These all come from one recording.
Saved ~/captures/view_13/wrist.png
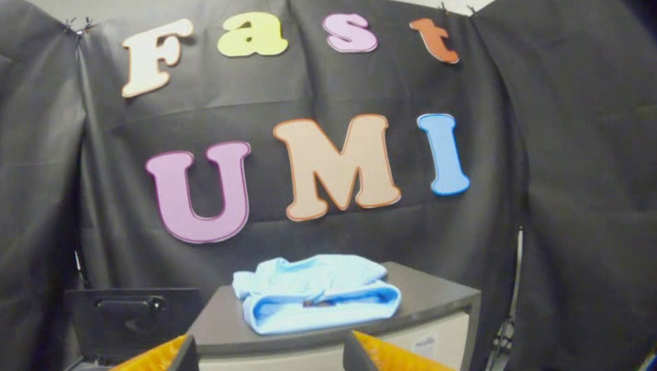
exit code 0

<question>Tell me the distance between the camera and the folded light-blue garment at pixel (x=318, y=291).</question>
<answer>14.1 in.</answer>
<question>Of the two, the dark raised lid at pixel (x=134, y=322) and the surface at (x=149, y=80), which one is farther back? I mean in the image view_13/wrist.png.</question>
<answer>The surface at (x=149, y=80).</answer>
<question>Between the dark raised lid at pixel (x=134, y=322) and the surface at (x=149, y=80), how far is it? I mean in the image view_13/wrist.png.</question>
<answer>32.6 in.</answer>
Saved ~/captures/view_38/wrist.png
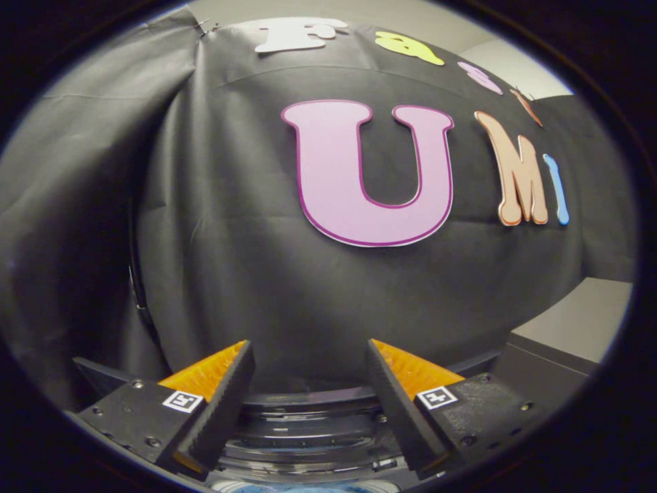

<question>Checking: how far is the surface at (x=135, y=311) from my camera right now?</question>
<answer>9.8 in.</answer>
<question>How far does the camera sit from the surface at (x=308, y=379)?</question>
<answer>13.1 in.</answer>
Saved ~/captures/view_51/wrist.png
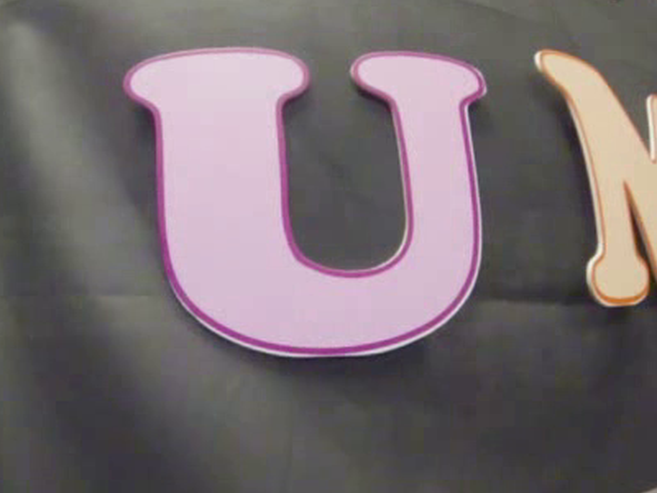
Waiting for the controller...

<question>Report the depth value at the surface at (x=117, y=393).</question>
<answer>13.8 in.</answer>
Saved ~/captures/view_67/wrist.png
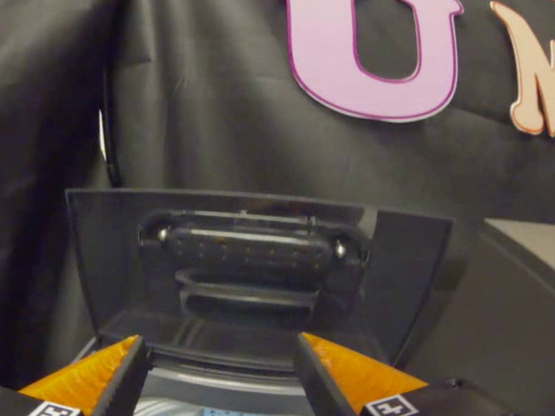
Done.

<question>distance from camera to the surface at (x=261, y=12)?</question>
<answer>14.3 in.</answer>
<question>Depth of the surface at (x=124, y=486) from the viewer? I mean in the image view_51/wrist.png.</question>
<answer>13.1 in.</answer>
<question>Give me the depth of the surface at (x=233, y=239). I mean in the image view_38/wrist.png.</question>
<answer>12.3 in.</answer>
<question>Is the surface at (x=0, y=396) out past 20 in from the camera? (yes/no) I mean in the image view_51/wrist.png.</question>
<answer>No.</answer>
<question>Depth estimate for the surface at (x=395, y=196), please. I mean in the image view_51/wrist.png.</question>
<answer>17.3 in.</answer>
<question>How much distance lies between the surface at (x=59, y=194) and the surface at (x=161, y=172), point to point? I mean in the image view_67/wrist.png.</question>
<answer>6.4 in.</answer>
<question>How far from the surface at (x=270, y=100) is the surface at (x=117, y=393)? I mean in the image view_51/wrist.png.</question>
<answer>11.5 in.</answer>
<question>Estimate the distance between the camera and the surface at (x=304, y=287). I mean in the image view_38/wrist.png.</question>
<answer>12.9 in.</answer>
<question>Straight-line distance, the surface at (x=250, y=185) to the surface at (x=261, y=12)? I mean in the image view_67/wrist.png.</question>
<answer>12.6 in.</answer>
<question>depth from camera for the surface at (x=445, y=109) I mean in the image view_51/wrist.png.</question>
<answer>18.2 in.</answer>
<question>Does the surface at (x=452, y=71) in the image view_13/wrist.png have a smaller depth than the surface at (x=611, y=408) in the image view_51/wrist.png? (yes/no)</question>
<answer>No.</answer>
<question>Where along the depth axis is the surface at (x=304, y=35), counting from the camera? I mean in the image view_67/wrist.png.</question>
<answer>14.6 in.</answer>
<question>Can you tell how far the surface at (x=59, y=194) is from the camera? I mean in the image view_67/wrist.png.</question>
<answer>13.1 in.</answer>
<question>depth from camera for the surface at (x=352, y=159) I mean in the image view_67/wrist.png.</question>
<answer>17.5 in.</answer>
